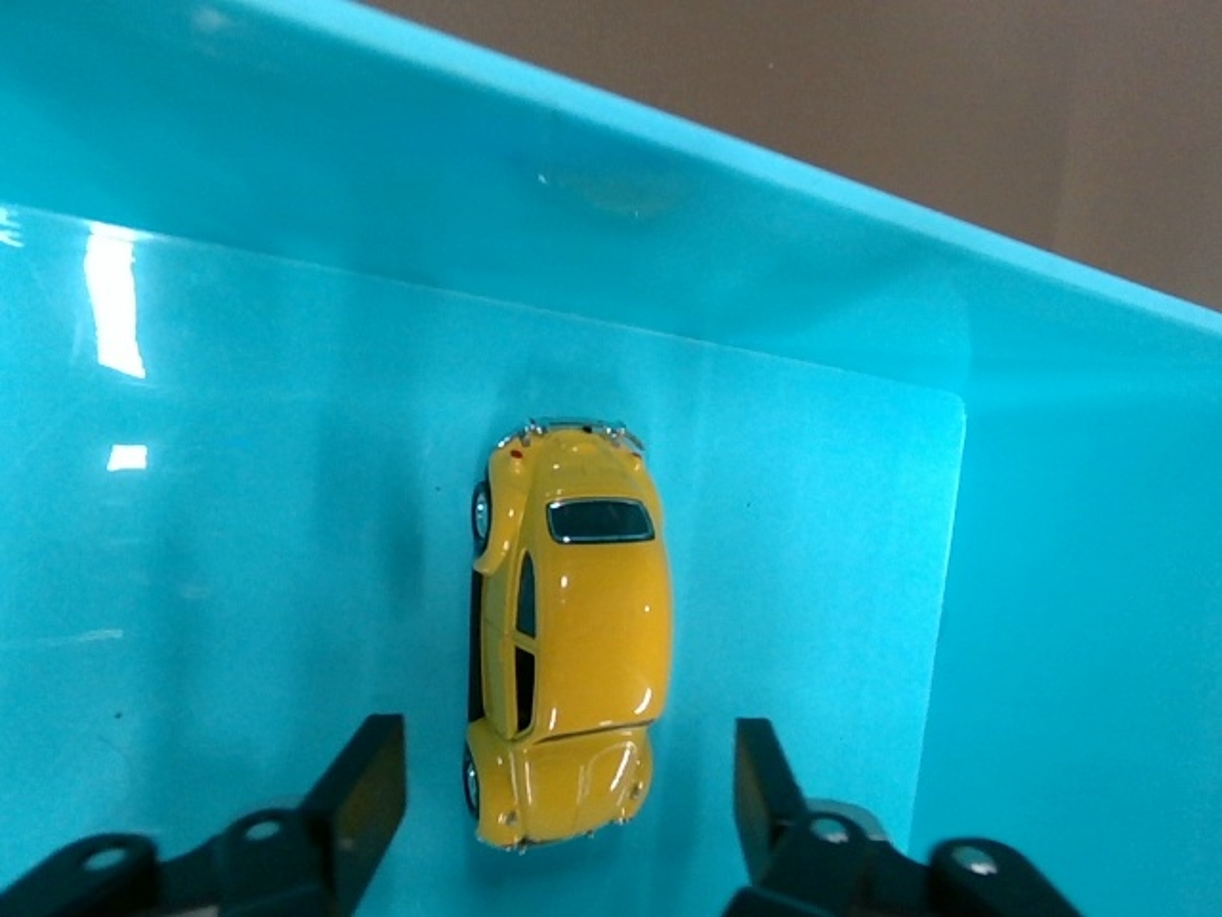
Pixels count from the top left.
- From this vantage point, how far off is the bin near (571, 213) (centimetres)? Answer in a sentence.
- The estimated depth of the bin near (571, 213) from the camera is 12.8 centimetres.
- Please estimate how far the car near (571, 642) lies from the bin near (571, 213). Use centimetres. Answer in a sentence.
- The distance from the car near (571, 642) to the bin near (571, 213) is 9.2 centimetres.
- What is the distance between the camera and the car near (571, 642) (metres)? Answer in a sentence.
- The estimated depth of the car near (571, 642) from the camera is 0.166 metres.
